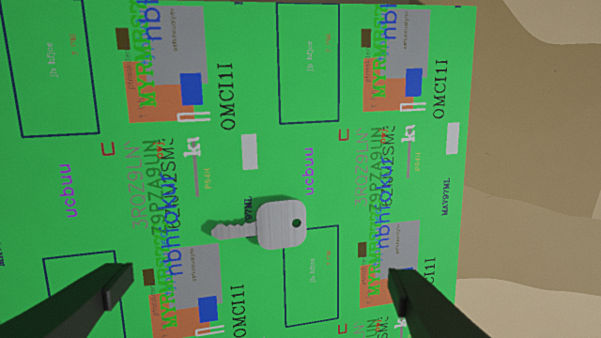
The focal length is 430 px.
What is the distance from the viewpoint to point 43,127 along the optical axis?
15.2cm

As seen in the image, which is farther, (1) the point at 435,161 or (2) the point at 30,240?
(1) the point at 435,161

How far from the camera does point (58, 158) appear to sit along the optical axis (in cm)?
15.5

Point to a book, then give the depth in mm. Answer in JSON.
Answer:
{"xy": [223, 140], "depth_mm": 169}

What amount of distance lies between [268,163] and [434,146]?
75 millimetres

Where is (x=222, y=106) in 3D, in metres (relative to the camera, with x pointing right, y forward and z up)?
(-0.030, 0.166, 0.024)

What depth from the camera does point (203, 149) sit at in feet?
0.549

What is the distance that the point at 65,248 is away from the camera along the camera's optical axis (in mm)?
163

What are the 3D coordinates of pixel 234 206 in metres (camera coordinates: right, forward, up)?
(-0.027, 0.176, -0.015)

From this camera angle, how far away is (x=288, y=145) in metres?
0.176

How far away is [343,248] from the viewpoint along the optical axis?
19.3 cm

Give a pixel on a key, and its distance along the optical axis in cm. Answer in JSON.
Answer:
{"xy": [269, 224], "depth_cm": 17.8}

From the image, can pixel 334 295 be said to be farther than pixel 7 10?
Yes

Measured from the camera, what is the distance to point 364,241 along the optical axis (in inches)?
7.67

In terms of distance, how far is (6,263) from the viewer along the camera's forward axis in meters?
0.159

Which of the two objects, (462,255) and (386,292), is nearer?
(386,292)

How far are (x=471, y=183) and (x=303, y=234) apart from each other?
102 mm

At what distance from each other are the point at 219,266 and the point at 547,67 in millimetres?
191

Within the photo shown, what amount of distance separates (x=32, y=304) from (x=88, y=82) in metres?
0.087
